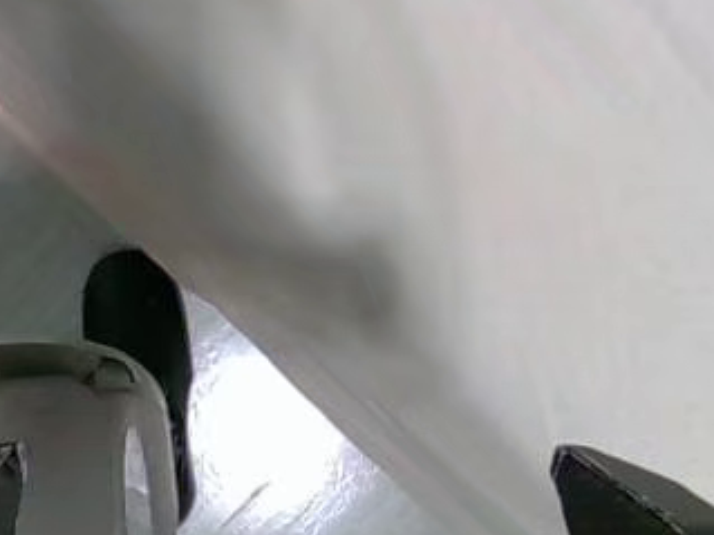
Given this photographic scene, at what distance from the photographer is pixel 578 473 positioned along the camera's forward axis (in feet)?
0.363

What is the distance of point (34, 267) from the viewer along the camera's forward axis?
628 mm

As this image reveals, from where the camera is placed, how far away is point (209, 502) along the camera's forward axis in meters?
0.653

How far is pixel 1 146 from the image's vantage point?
0.616 metres

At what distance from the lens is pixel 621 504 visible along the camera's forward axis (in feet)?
0.327

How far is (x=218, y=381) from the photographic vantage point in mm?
646

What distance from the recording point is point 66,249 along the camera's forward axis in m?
0.632

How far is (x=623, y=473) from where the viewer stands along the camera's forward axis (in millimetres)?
103
